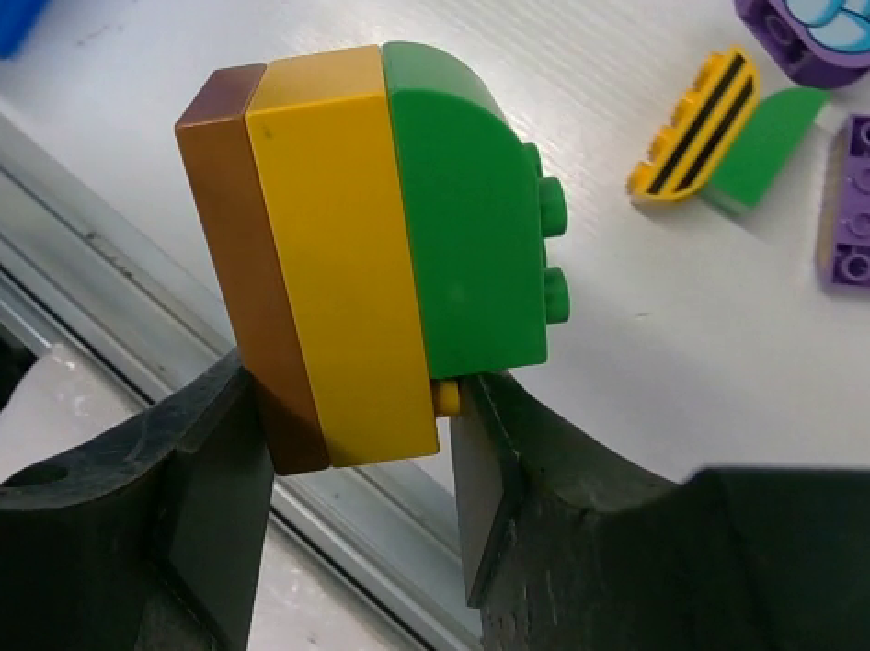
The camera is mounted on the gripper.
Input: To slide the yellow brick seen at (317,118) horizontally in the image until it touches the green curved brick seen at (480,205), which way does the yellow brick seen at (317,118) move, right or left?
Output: right
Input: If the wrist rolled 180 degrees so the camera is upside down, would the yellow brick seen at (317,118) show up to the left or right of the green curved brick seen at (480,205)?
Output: right
